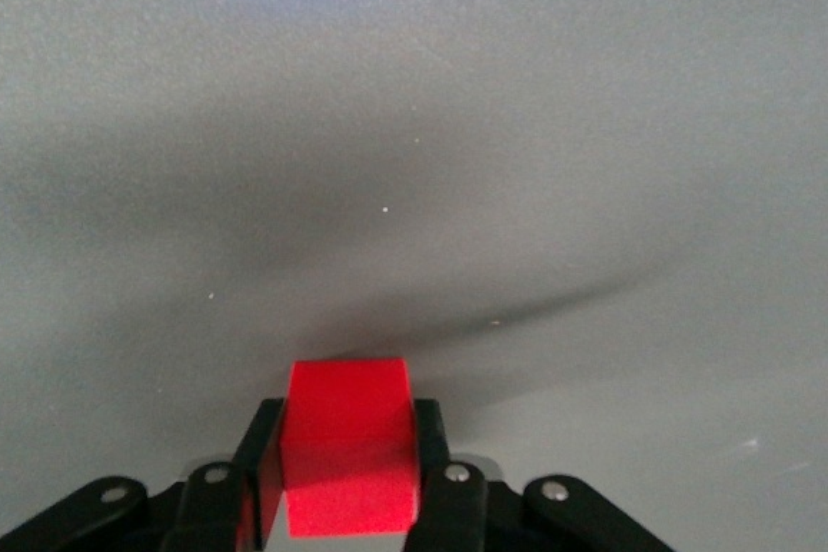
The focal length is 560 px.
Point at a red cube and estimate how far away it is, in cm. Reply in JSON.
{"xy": [349, 444], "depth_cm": 13.9}
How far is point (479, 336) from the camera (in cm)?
17.0
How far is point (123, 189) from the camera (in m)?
0.144
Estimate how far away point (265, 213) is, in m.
0.150
